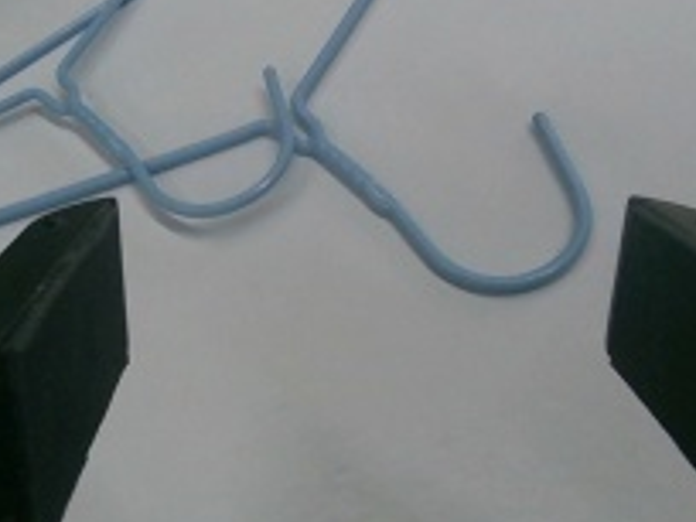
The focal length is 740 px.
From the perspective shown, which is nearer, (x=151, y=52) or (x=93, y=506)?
(x=93, y=506)

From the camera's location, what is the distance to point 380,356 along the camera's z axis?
0.20 meters

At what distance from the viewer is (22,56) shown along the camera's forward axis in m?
0.27

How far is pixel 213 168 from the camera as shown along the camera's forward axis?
0.771 feet

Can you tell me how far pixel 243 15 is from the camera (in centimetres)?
27.0

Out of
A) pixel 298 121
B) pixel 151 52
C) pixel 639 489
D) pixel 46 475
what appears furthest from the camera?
pixel 151 52

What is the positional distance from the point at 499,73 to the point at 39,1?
187mm

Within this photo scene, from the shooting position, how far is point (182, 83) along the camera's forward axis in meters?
0.26

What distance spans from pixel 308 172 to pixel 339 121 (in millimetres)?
22

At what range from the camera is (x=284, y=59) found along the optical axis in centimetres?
25.6

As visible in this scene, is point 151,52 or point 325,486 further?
point 151,52

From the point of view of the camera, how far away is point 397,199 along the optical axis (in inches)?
8.70

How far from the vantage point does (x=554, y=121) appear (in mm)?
229

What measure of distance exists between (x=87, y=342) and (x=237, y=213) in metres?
0.14

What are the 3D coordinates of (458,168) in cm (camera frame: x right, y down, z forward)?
(3.3, -2.8, 22.4)

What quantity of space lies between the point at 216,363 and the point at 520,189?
0.327ft

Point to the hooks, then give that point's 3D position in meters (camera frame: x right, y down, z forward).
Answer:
(503,284), at (0.041, 0.006, 0.202)

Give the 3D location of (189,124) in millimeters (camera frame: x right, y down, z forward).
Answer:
(-54, -46, 246)
